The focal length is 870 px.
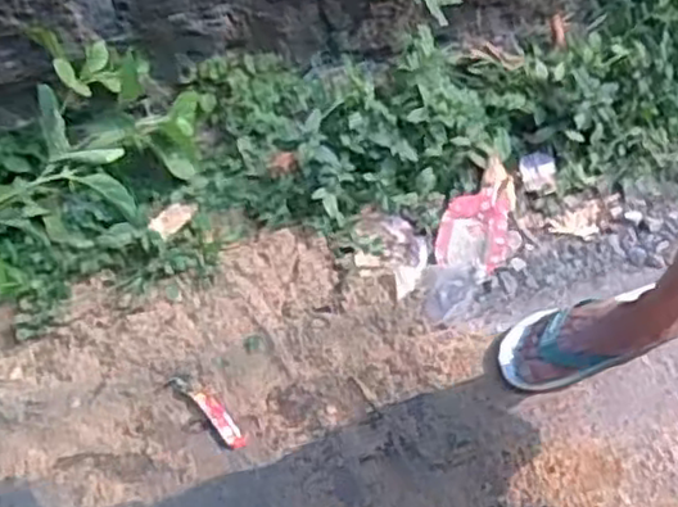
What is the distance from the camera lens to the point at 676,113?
4.523ft

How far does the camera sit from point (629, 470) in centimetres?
109.6

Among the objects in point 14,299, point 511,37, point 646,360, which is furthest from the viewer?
point 511,37

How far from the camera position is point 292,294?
130.4 cm

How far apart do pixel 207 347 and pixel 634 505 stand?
62.7cm

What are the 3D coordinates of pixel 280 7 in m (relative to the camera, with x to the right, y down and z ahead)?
(-0.087, -0.368, 1.305)

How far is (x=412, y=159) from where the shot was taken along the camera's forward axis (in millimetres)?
1326

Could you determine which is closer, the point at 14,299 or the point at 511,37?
the point at 14,299

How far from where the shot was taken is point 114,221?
4.280 ft

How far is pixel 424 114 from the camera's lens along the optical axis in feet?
4.335

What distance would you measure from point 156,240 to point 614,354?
675 mm

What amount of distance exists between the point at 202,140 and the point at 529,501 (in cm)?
72.2

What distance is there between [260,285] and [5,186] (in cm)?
38.9

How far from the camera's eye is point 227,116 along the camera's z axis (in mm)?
1394

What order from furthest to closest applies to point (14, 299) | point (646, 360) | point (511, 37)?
point (511, 37) → point (14, 299) → point (646, 360)

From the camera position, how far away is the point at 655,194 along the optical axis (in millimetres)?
1360

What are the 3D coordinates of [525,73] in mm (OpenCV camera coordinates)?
(308, -297, 1414)

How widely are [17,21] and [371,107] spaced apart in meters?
0.507

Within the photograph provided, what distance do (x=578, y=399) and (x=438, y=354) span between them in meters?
0.200

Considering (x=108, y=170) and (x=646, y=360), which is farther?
(x=108, y=170)

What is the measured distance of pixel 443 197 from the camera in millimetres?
1344

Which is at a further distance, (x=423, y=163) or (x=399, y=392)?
(x=423, y=163)

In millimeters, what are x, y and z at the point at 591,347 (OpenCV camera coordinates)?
(332, 123, 1122)
